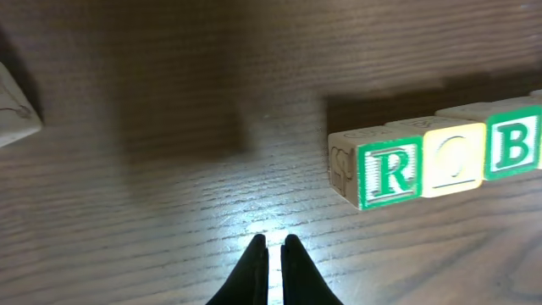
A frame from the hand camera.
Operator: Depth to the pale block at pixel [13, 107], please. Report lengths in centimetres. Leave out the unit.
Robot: 9.7
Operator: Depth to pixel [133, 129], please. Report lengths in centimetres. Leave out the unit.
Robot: 11.6
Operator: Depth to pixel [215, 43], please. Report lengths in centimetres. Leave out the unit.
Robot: 11.6
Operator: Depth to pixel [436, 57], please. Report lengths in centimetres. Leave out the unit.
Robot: 13.7
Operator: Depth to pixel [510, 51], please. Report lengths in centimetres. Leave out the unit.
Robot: 14.5
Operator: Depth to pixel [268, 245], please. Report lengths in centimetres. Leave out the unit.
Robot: 14.1
